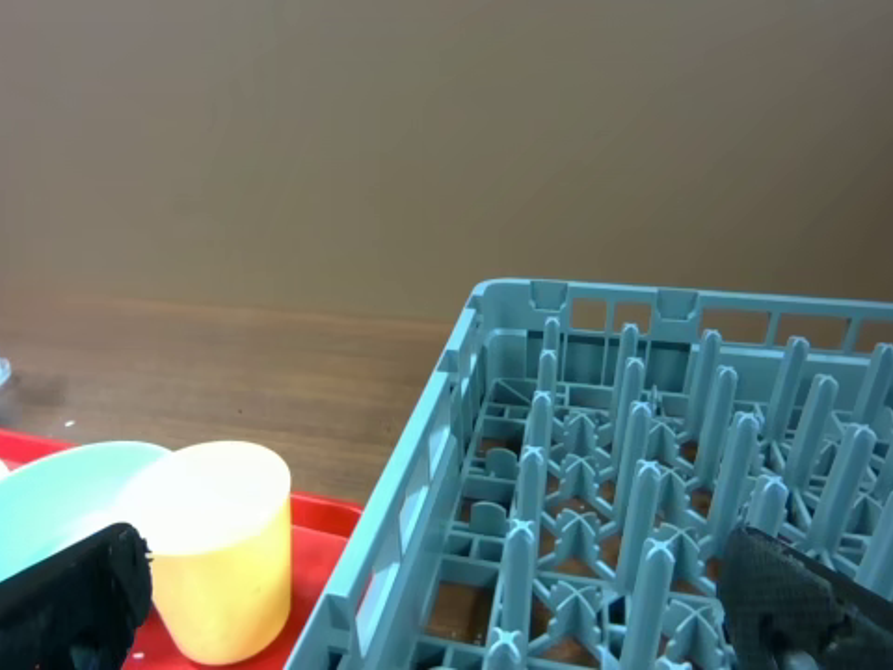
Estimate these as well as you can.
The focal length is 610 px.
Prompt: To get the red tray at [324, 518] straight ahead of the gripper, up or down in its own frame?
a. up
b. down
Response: b.

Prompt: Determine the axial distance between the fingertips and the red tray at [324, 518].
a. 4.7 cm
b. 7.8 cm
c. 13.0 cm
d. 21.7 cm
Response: d.

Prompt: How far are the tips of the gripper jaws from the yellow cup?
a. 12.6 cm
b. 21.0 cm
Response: b.

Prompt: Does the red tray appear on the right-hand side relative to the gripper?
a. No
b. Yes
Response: a.

